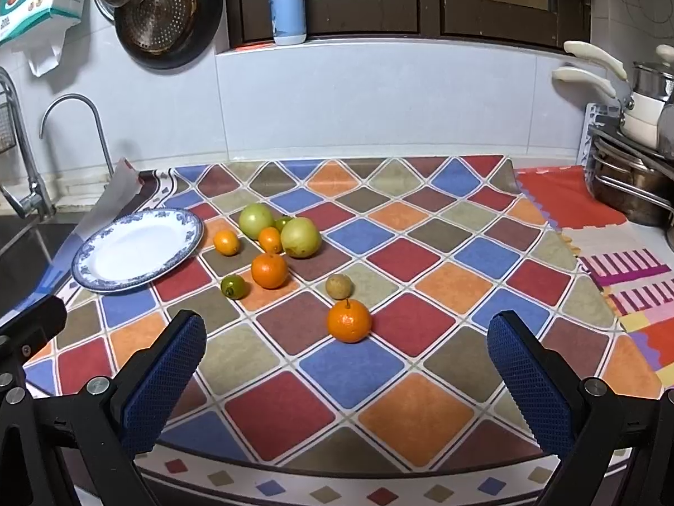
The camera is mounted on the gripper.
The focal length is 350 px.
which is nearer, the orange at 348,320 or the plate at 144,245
It's the orange.
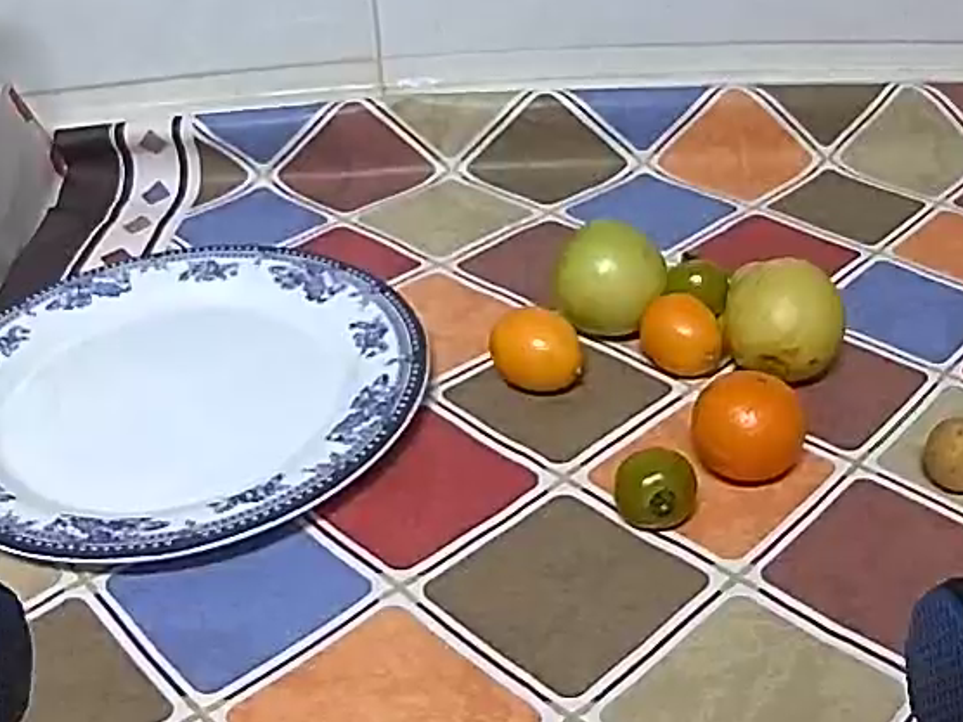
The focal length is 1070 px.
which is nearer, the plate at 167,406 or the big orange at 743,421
It's the big orange.
